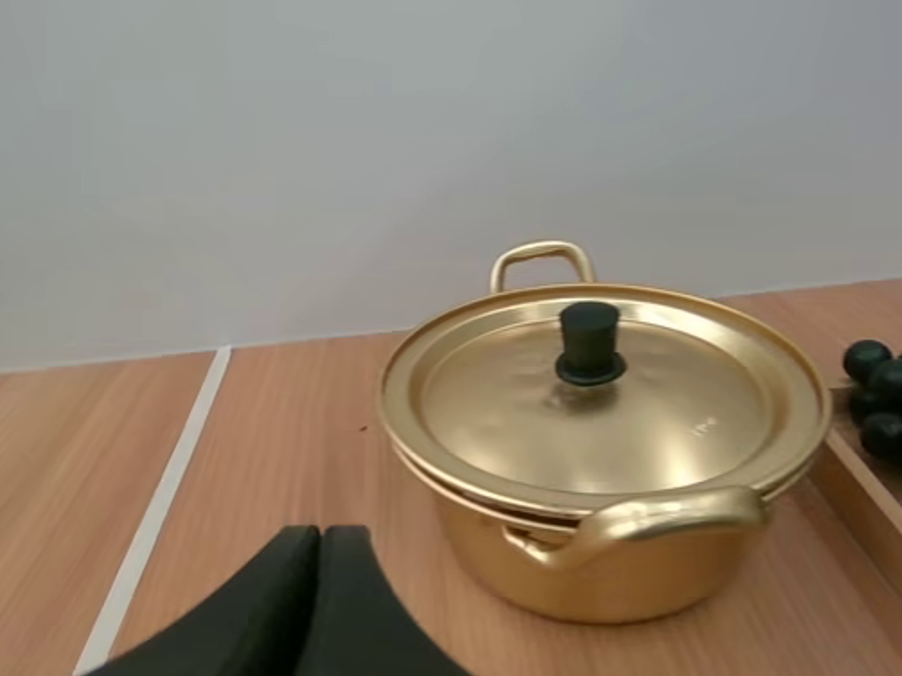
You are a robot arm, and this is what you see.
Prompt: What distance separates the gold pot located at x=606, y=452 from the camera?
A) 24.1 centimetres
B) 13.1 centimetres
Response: A)

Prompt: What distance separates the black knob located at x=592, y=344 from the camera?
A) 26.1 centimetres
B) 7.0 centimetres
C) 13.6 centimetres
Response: A)

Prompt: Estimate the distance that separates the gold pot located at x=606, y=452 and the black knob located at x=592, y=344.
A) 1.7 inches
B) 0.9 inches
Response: A)

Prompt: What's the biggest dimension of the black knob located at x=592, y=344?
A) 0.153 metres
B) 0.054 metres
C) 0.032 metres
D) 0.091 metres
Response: C)

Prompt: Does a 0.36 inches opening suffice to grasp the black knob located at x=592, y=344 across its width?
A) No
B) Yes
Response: A)

